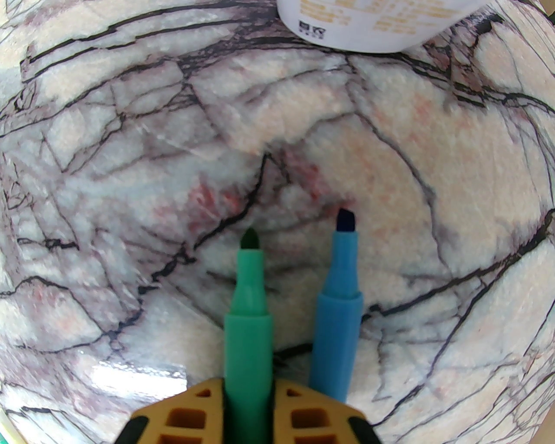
If this photo were flipped top to bottom, would the uncapped green pen at (248, 303) appear to the left or right of the blue pen at (337, 312)?
[A] left
[B] right
A
Two claims: the uncapped green pen at (248, 303) is to the left of the blue pen at (337, 312), or the uncapped green pen at (248, 303) is to the right of the blue pen at (337, 312), from the camera's view. Which direction appears in the false claim: right or left?
[A] right
[B] left
A
